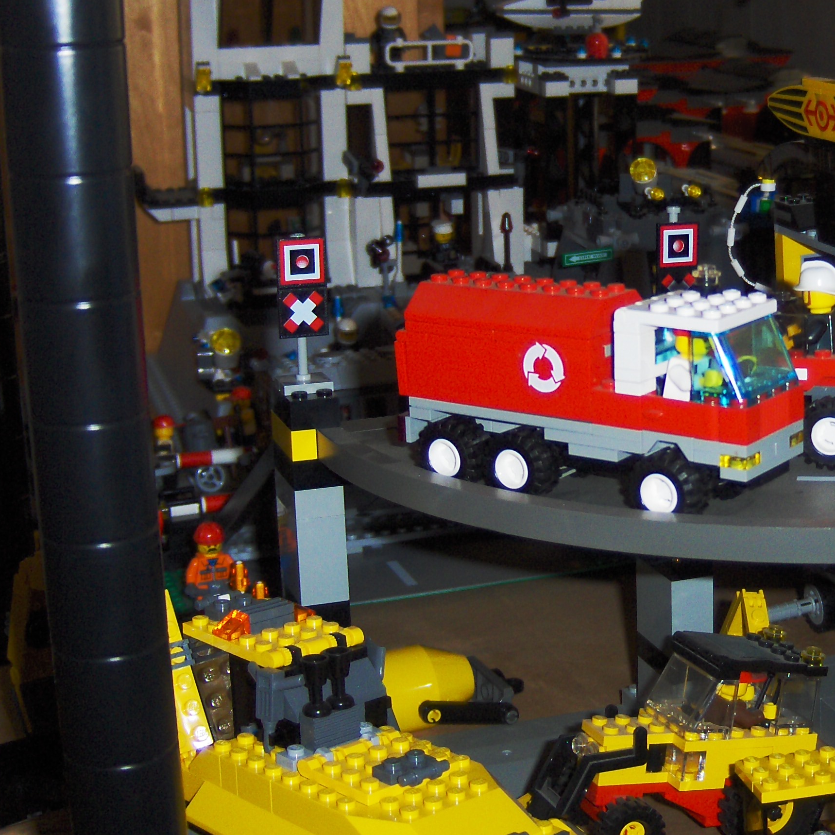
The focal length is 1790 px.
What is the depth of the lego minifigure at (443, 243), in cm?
88.5
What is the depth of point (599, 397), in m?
0.478
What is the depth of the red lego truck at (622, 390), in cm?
49.9
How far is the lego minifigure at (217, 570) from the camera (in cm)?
67.5
